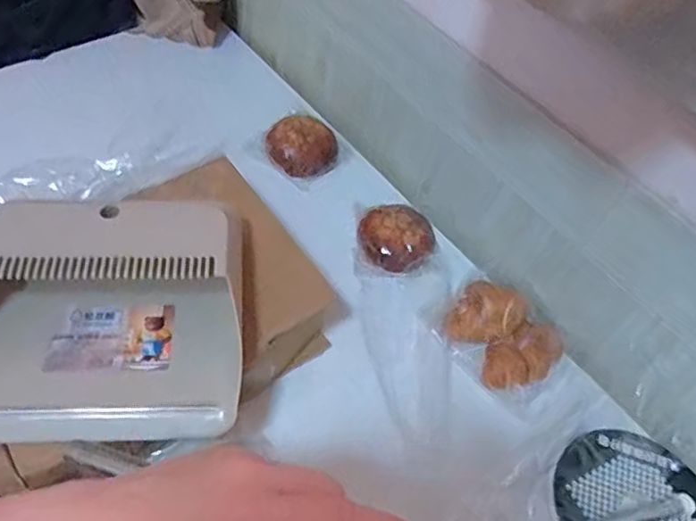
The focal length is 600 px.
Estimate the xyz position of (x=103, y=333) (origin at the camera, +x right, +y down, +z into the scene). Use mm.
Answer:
(-245, 73, 589)

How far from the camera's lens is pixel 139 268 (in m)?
0.56

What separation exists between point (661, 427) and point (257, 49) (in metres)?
0.84

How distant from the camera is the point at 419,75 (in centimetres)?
82.1

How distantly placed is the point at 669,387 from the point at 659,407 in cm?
2.7

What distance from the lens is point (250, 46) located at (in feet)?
3.48

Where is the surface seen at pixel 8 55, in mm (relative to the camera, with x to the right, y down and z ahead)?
(-565, -341, 969)

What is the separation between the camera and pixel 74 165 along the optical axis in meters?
0.79

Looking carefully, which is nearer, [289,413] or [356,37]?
[289,413]

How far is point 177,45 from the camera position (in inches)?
41.64

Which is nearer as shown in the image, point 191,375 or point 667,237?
point 191,375

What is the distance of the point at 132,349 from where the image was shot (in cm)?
58.3

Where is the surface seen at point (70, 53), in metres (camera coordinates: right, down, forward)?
(-0.465, -0.346, 0.980)

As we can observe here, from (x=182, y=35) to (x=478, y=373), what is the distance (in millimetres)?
773

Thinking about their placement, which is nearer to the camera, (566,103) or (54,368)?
(54,368)

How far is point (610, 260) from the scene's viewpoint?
2.274ft

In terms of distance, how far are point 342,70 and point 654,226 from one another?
511mm

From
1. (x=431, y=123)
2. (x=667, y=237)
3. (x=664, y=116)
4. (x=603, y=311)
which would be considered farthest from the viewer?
(x=431, y=123)

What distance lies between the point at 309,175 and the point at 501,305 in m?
0.33

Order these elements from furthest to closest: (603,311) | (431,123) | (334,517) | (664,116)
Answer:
(431,123) > (603,311) > (664,116) > (334,517)

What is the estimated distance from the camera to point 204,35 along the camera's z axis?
1.05 meters

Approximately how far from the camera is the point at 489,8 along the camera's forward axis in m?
0.67

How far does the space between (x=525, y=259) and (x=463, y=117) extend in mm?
198
